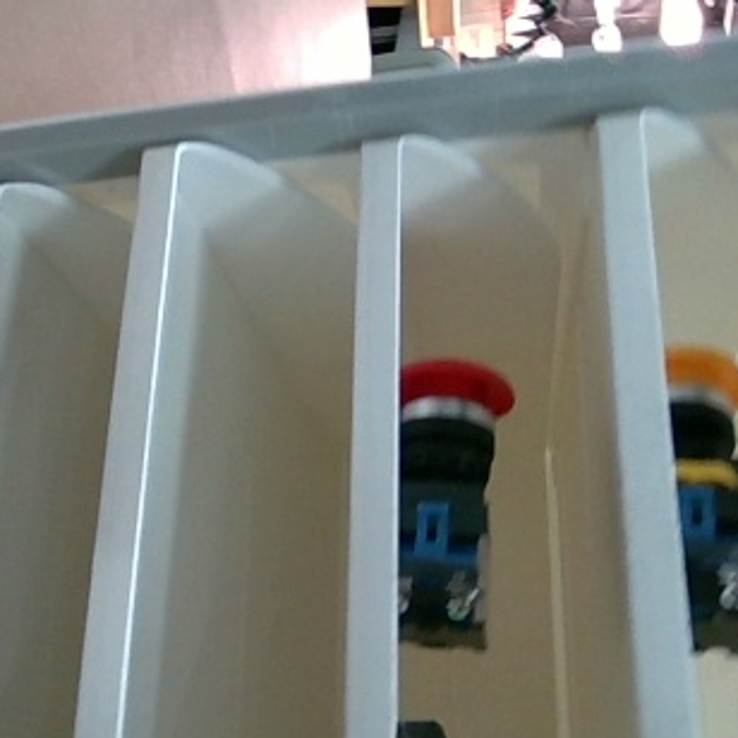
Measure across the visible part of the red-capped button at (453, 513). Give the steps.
Actual size ≈ 7.9 cm
Opposite edges: (449, 646), (458, 361)
Apparent size = √((458 - 449)² + (646 - 361)²) = 285 px
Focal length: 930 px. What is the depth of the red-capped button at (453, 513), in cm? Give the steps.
Distance from the camera = focal length × actual size / apparent size = 930 × 7.9 / 285 = 25.8 cm
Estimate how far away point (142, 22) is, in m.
0.503
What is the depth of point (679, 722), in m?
0.201
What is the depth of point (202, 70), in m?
0.601
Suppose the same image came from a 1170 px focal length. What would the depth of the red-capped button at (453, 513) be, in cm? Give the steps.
Distance from the camera = focal length × actual size / apparent size = 1170 × 7.9 / 285 = 32.4 cm
